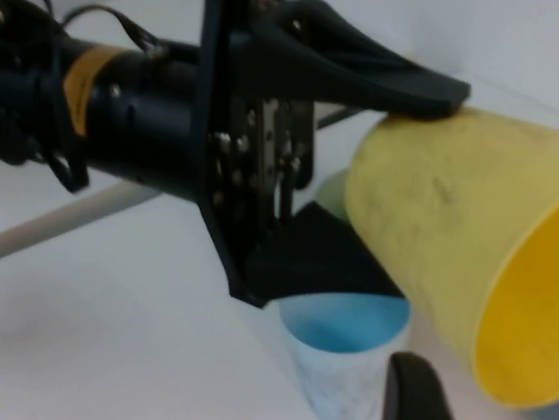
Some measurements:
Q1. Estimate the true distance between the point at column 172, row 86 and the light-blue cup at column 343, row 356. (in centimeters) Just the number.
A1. 16.6

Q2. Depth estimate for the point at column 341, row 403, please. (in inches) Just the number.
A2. 13.9

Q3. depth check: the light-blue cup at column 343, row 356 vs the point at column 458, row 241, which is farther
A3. light-blue cup at column 343, row 356

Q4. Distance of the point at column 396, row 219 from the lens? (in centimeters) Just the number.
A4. 18.7

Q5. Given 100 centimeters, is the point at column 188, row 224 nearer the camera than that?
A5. yes

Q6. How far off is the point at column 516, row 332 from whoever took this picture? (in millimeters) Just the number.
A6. 182

